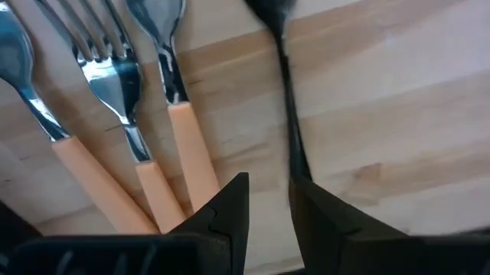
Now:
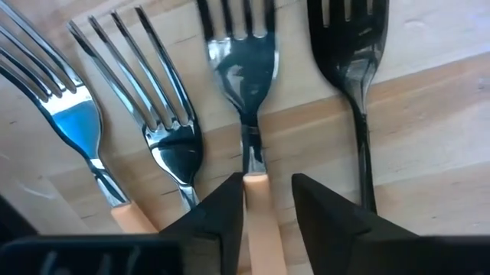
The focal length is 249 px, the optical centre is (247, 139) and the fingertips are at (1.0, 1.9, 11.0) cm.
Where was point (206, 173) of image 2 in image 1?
[146, 106]
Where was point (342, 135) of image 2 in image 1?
[269, 70]
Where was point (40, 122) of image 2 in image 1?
out of view
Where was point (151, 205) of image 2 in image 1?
[96, 142]
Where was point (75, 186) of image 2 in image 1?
[10, 124]
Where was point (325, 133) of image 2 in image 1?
[254, 67]
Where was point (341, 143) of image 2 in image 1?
[268, 79]
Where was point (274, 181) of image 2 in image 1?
[207, 114]
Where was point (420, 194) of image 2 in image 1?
[336, 125]
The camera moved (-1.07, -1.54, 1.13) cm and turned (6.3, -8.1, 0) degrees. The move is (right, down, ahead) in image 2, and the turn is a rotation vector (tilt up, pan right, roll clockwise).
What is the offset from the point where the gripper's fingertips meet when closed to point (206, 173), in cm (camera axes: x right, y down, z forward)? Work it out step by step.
Same point in image 1: (146, 106)
Lens distortion: small
Without the rotation = (146, 106) rotated by (-6.3, 8.1, 0) degrees = (186, 134)
Disparity in y = 134 - 173 = -39 px
Pixels from centre = 134 - 139 = -5 px
Depth = (focal length * move down - pixels from centre * move ahead) / disparity = (249 * (-1.54) - (-5) * 1.13) / (-39) = (-383.46 - (-5.65)) / (-39) = -377.81 / (-39) = 9.7 cm
Right of the camera = (x - centre x) * depth / focal length = (206 - 247) * 9.7 / 249 = -1.6 cm
Down from the camera = (y - centre y) * depth / focal length = (173 - 139) * 9.7 / 249 = 1.3 cm
From the fingertips = (right, down, depth) - fingertips = (-1.6, 1.3, 9.7) - (1.0, 1.9, 11.0) = (-2.6, -0.6, -1.3) cm
Between the fingers? maybe
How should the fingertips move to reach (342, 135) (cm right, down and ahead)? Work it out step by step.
Same point in image 1: (269, 70)
Lens distortion: small
Without the rotation = (269, 70) rotated by (-6.3, 8.1, 0) degrees = (304, 98)
Disparity in x = 304 - 342 = -38 px
Pixels from centre = 304 - 247 = 57 px
Depth = (focal length * move right - pixels from centre * move ahead) / disparity = (249 * (-1.07) - 57 * 1.13) / (-38) = (-266.43 - 64.41) / (-38) = -330.84 / (-38) = 8.7 cm
Right of the camera = (x - centre x) * depth / focal length = (342 - 247) * 8.7 / 249 = 3.3 cm
Down from the camera = (y - centre y) * depth / focal length = (135 - 139) * 8.7 / 249 = -0.1 cm
From the fingertips = (right, down, depth) - fingertips = (3.3, -0.1, 8.7) - (1.0, 1.9, 11.0) = (2.3, -2.0, -2.3) cm
Between the fingers? no
